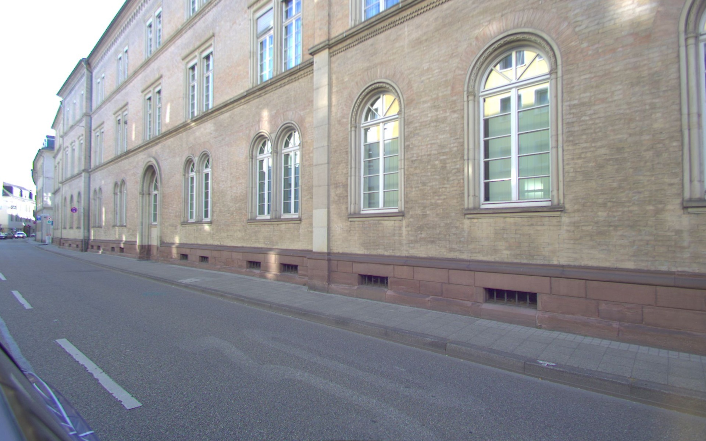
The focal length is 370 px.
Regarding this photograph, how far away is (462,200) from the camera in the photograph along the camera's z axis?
654 centimetres

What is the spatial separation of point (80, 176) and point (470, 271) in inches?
1259

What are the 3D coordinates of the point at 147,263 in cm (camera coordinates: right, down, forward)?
(-974, 210, 1782)

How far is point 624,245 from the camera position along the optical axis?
16.0 feet

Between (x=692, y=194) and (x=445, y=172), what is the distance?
11.0ft

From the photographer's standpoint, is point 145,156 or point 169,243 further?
point 145,156

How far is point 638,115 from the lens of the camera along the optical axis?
4.83 metres

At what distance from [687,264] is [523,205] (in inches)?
83.2

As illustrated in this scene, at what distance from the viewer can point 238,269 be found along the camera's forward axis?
12.2m

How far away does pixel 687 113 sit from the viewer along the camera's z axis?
451cm

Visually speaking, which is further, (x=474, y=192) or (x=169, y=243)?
(x=169, y=243)

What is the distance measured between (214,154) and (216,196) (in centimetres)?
161

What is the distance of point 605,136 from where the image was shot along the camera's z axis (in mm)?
5067

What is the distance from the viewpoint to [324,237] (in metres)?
8.86

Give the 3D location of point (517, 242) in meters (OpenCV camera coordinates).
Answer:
(2.70, 0.36, 5.85)

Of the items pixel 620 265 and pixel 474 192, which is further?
pixel 474 192

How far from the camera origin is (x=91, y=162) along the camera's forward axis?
27523mm

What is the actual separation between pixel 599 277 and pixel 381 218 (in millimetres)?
3932

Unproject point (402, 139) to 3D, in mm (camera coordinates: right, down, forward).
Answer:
(1110, -1578, 7463)

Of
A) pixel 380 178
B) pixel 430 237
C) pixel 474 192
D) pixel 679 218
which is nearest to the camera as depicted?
pixel 679 218

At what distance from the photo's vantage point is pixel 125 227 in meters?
21.2

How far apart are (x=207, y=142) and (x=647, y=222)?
13.6 metres

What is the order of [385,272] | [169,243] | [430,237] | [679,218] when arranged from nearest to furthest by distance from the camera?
[679,218] < [430,237] < [385,272] < [169,243]
